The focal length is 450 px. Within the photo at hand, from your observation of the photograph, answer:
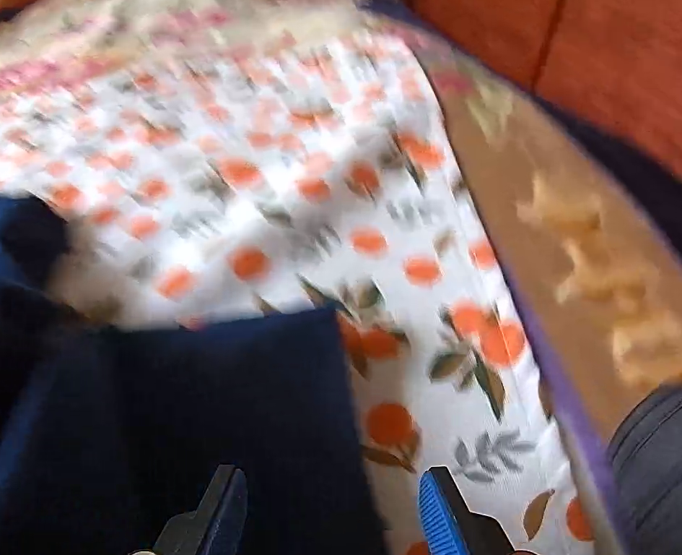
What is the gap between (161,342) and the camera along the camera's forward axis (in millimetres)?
151

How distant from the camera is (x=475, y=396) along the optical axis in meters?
0.158

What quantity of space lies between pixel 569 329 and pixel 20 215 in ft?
0.871

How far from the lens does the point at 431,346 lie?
17.5 cm

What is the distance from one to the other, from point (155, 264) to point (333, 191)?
0.331ft

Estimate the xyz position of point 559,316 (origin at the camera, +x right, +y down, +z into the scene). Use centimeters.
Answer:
(10.0, 1.4, 18.8)

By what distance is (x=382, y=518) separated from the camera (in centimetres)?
12.2

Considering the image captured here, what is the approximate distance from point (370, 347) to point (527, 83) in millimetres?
619

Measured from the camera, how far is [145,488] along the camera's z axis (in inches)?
4.45

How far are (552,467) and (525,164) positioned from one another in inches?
7.99

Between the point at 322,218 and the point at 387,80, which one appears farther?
the point at 387,80

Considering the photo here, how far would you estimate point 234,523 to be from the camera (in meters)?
0.088

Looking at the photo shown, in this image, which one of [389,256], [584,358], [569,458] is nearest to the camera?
[569,458]

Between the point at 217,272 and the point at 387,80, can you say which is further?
the point at 387,80

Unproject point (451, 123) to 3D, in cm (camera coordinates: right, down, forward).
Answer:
(7.7, -11.2, 30.0)

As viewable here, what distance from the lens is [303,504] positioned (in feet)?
0.398

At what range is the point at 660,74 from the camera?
0.369 metres

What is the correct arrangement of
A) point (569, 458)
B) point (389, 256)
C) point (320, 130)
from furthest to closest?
point (320, 130)
point (389, 256)
point (569, 458)

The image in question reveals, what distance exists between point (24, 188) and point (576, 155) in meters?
0.375

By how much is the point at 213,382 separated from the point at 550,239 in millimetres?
185

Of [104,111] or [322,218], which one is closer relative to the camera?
[322,218]

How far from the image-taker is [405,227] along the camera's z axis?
0.744 feet

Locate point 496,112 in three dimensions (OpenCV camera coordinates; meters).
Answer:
(0.117, -0.131, 0.314)
